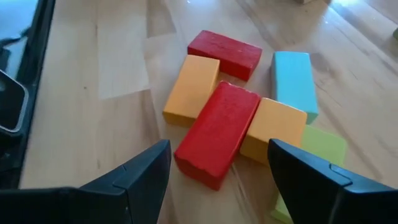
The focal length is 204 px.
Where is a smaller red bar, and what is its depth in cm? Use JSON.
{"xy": [225, 53], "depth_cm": 17.2}
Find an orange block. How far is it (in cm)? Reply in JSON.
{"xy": [191, 89], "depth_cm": 15.2}
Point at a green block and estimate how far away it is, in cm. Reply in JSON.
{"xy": [321, 149], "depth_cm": 12.5}
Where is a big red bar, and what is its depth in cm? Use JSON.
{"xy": [217, 132], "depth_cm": 11.8}
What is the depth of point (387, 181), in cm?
12.7
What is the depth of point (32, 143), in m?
0.148
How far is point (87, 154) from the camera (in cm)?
14.2
